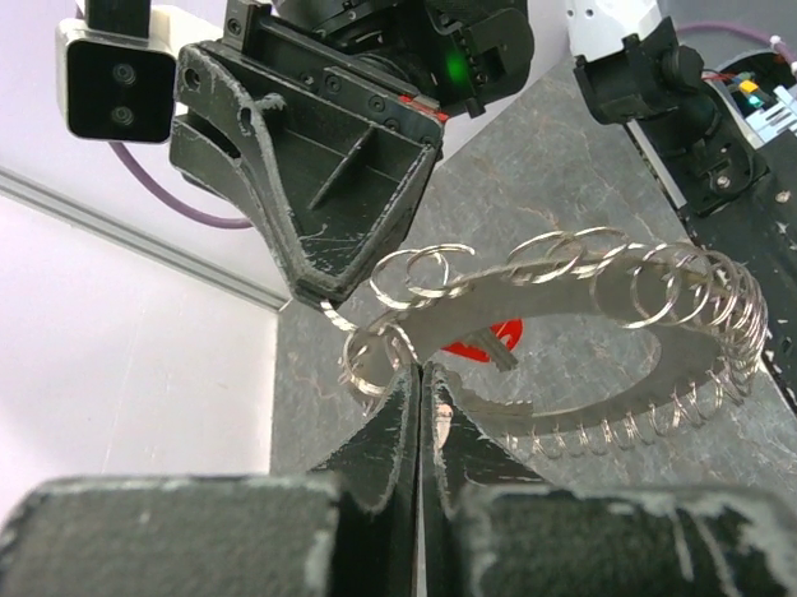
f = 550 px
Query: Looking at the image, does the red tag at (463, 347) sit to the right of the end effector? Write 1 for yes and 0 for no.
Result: 1
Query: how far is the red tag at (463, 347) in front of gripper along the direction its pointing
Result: 2.0 cm along the approach axis.
